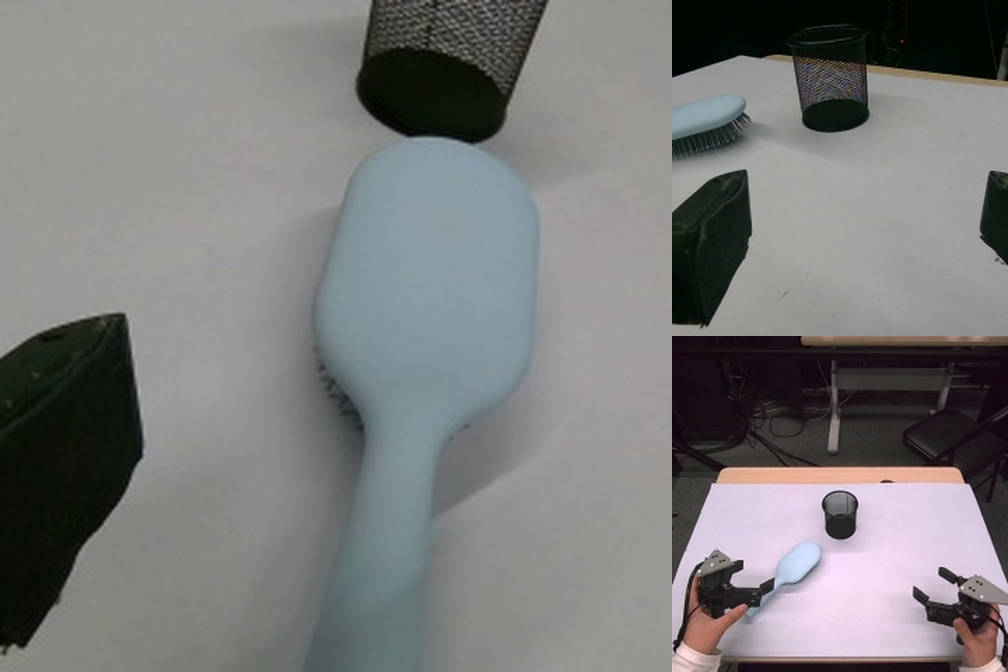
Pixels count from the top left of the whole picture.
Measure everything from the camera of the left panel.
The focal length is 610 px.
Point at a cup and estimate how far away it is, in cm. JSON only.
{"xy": [446, 62], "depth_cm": 28.0}
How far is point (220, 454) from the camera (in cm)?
18.8
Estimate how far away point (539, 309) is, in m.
0.254
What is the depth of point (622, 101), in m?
0.375
